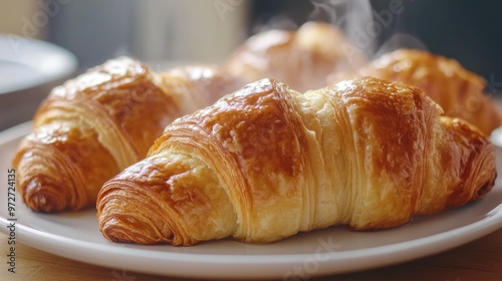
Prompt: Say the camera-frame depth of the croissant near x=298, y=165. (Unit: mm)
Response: 389mm

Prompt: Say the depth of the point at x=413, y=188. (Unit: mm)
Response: 405mm

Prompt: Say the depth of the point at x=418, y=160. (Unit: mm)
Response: 407mm

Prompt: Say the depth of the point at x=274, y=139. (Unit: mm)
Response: 391mm

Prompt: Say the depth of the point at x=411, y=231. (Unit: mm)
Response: 404mm

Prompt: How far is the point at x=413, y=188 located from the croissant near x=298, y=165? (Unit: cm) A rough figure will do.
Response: 5cm

